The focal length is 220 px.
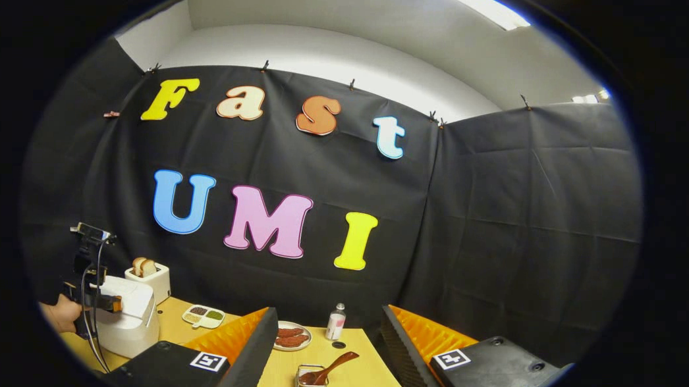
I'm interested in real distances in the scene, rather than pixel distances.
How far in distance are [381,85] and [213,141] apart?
3.604 feet

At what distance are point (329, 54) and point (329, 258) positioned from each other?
1478mm

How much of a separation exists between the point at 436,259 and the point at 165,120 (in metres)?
1.62

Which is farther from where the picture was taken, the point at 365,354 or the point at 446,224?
the point at 446,224

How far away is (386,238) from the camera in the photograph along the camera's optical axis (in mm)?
1024

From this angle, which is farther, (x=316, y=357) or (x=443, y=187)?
(x=443, y=187)

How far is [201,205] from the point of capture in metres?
0.78

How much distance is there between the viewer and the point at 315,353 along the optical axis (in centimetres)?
51.8

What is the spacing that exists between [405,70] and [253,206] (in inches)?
62.91

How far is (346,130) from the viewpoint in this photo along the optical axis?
105.2cm

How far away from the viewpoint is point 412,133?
3.909ft

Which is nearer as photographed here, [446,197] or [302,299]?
[302,299]

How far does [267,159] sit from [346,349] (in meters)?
0.95

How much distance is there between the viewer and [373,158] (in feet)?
3.54

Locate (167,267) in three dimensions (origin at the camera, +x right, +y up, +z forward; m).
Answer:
(-0.788, -0.351, 0.642)

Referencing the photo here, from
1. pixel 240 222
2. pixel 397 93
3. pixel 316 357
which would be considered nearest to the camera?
pixel 316 357

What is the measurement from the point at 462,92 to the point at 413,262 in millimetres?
1832

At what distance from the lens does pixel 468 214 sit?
0.92 metres

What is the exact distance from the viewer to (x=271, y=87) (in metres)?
0.96

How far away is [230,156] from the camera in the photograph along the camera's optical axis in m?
0.85

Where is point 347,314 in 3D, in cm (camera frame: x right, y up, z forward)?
(2.6, -68.7, 90.0)

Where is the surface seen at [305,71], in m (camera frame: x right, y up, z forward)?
(-0.220, 0.864, 1.089)

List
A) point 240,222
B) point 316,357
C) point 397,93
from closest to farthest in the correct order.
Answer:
point 316,357
point 240,222
point 397,93
